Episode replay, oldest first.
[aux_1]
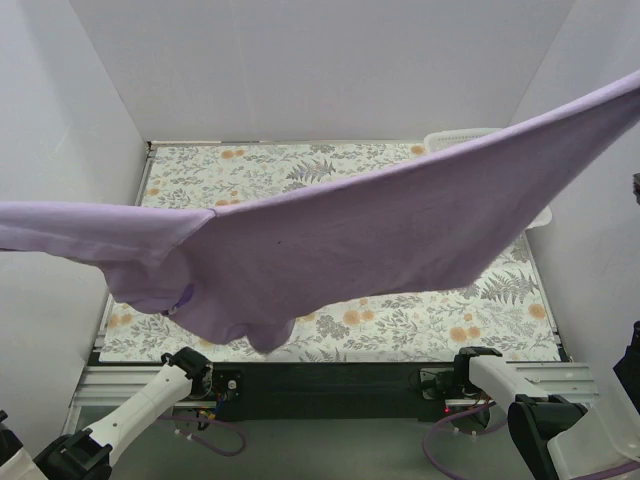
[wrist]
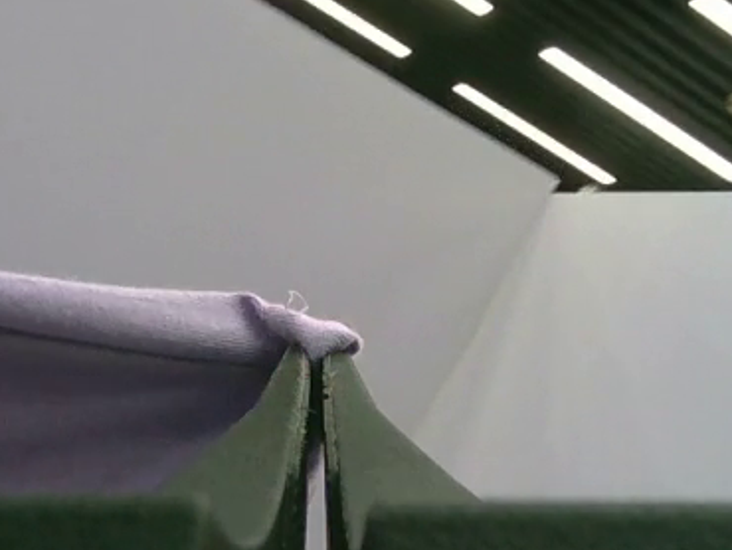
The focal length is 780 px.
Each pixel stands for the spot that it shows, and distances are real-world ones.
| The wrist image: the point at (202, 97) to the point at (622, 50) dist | 287.0 cm |
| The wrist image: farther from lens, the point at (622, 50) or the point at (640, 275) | the point at (622, 50) |
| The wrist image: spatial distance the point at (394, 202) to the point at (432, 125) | 9.5 cm |
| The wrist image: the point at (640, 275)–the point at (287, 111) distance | 39.8 cm |
